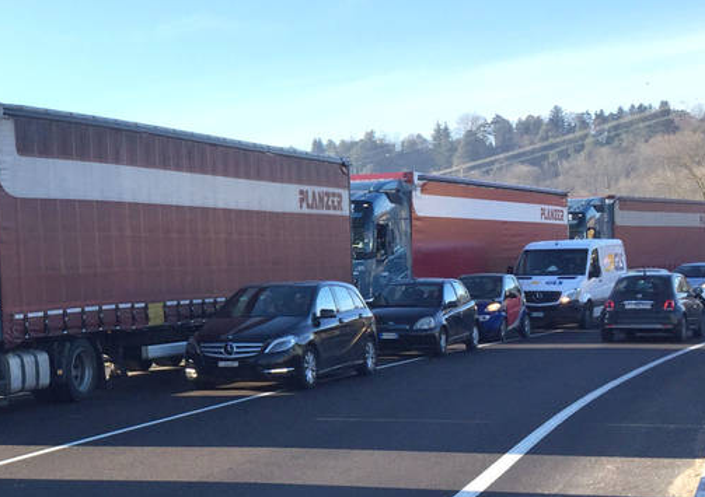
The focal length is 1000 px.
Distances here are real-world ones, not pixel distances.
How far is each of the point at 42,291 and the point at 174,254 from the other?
327 cm

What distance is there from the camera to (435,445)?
9.98 m

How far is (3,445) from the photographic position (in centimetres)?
1054

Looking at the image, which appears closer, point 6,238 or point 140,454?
point 140,454

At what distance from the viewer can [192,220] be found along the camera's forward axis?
1691 cm

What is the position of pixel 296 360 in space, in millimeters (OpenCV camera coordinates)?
(-817, 1633, 14576)

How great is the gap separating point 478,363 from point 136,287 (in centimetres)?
674

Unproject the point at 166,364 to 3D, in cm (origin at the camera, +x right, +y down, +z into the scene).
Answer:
(-349, 218, 1871)

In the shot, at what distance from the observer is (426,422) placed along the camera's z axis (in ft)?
37.8

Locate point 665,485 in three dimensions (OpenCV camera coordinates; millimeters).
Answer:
(2519, 1909, 8098)

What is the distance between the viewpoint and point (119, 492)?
26.3ft

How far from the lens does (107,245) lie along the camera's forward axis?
14.8 meters

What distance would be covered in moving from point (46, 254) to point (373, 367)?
6.08 meters

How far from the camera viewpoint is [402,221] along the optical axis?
25427 millimetres

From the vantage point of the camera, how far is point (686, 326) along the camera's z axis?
22.7m

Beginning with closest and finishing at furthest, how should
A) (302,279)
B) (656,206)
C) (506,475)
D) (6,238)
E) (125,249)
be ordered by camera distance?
(506,475) < (6,238) < (125,249) < (302,279) < (656,206)

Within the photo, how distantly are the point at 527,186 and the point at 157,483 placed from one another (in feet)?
89.9

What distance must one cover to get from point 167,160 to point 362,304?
163 inches

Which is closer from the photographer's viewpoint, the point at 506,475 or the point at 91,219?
the point at 506,475

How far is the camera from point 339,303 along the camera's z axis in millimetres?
16510

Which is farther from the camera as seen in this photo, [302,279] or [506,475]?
[302,279]

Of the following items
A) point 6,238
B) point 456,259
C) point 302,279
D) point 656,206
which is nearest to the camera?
point 6,238

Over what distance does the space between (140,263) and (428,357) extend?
7.00m
